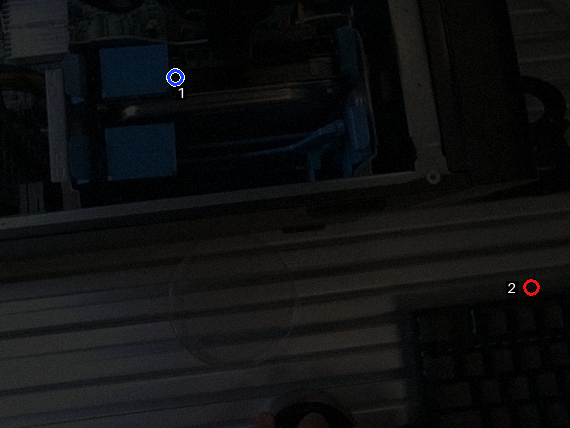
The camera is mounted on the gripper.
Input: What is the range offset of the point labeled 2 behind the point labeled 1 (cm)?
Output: The distance from the camera to the point labeled 2 minus the distance to the point labeled 1 comes out to 16.5 cm.
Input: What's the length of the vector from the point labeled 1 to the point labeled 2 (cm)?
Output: The Euclidean distance from the point labeled 1 to the point labeled 2 measures 30.3 cm.
